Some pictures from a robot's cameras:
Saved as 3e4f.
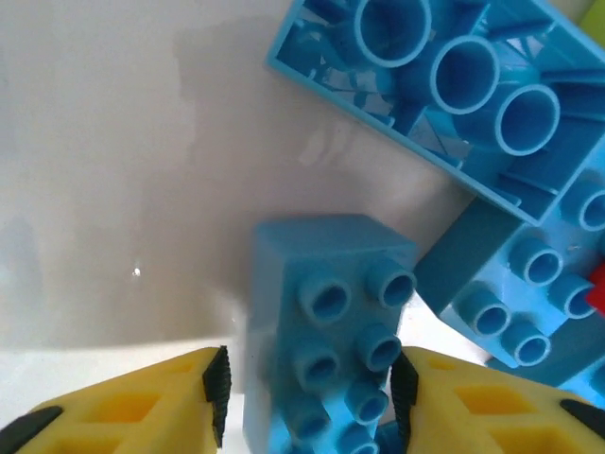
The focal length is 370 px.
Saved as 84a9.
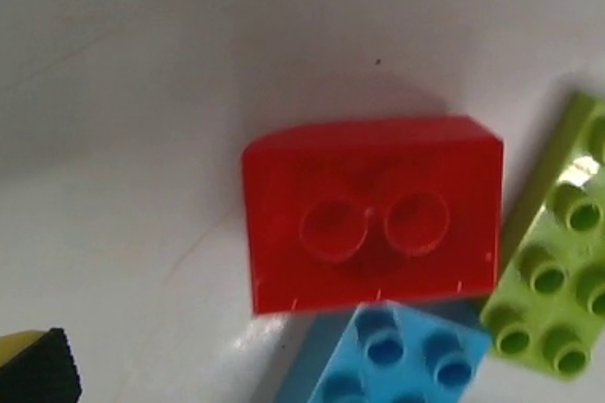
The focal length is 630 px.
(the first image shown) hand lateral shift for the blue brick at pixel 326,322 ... right 0.3 cm
